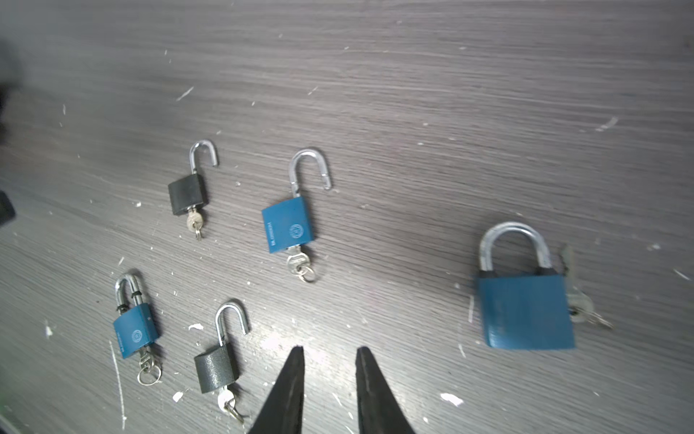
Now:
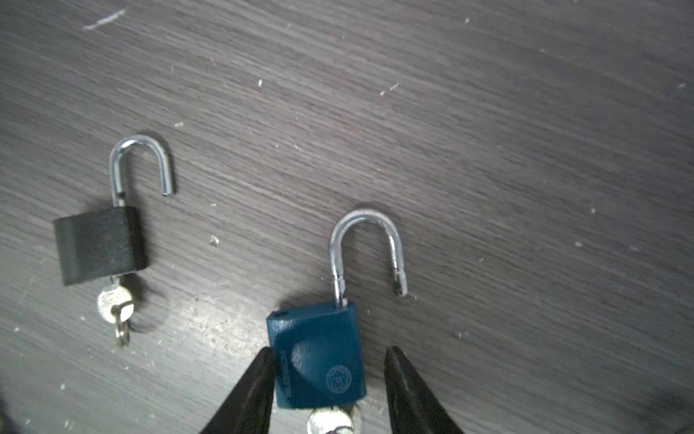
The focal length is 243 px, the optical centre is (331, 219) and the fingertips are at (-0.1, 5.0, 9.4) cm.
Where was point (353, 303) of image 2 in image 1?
[302, 197]
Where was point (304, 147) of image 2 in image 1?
[276, 128]
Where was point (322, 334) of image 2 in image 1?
[286, 209]
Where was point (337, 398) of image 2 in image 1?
[296, 240]
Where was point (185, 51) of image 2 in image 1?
[220, 98]
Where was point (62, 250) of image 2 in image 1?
[171, 197]
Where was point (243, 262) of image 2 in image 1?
[251, 192]
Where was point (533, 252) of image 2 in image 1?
[396, 154]
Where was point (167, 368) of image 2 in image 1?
[219, 254]
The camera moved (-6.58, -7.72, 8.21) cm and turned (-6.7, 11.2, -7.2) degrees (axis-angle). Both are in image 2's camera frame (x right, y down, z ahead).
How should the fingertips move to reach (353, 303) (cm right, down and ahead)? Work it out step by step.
Same point in image 1: (302, 197)
Lens distortion: small
Without the rotation = (302, 197) rotated by (6.7, -11.2, 7.2) degrees = (256, 159)
Disparity in y = 159 - 303 = -144 px
Pixels from centre = 159 - 219 = -60 px
Depth = (focal length * move down - pixels from centre * move ahead) / disparity = (243 * (-7.72) - (-60) * 8.21) / (-144) = (-1875.96 - (-492.6)) / (-144) = -1383.36 / (-144) = 9.6 cm
Right of the camera ~ 0.9 cm
Down from the camera ~ 3.1 cm
From the fingertips = (right, down, depth) - fingertips = (0.9, 3.1, 9.6) - (-0.1, 5.0, 9.4) = (1.0, -1.9, 0.2) cm
If I closed now, would that point be between the fingertips? maybe
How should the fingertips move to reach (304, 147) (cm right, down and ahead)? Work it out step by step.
Same point in image 1: (276, 128)
Lens distortion: small
Without the rotation = (276, 128) rotated by (6.7, -11.2, 7.2) degrees = (234, 76)
Disparity in y = 76 - 147 = -71 px
Pixels from centre = 76 - 219 = -143 px
Depth = (focal length * move down - pixels from centre * move ahead) / disparity = (243 * (-7.72) - (-143) * 8.21) / (-71) = (-1875.96 - (-1174.03)) / (-71) = -701.93 / (-71) = 9.9 cm
Right of the camera ~ -1.1 cm
Down from the camera ~ -2.8 cm
From the fingertips = (right, down, depth) - fingertips = (-1.1, -2.8, 9.9) - (-0.1, 5.0, 9.4) = (-1.0, -7.8, 0.5) cm
If I closed now, would that point be between the fingertips? no
